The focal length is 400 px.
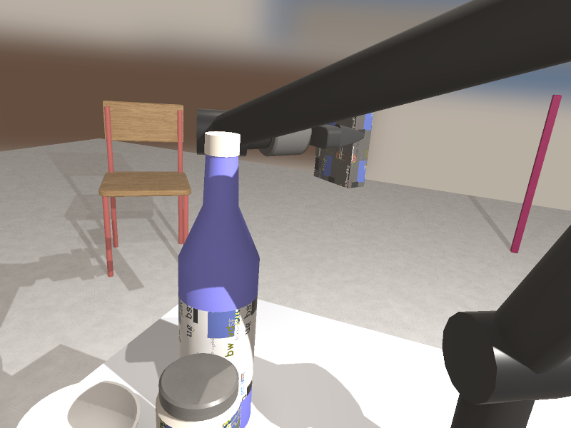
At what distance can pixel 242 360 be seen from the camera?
0.388 meters

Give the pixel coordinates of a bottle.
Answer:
(220, 271)

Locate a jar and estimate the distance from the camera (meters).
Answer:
(199,394), 0.298 meters

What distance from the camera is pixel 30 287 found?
192.3cm

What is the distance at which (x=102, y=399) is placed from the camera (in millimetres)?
425

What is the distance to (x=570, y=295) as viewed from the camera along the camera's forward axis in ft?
0.751

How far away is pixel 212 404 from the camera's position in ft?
0.954

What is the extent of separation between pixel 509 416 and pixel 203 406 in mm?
222

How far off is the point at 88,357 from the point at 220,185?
1.448m

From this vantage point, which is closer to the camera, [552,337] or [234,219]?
[552,337]

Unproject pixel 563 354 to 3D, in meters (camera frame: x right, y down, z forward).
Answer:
(0.176, 0.089, 0.255)

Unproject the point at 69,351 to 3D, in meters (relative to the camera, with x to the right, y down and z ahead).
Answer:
(-0.814, 0.518, 1.522)

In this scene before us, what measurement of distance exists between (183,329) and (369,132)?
1.471 feet

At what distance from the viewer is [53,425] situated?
1.307ft

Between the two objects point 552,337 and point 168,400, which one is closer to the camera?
point 552,337

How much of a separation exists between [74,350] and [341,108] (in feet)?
5.183

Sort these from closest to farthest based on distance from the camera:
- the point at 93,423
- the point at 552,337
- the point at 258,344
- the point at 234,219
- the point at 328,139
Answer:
the point at 552,337, the point at 234,219, the point at 93,423, the point at 258,344, the point at 328,139

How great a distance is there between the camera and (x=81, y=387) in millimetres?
423

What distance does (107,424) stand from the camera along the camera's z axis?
41.0 cm
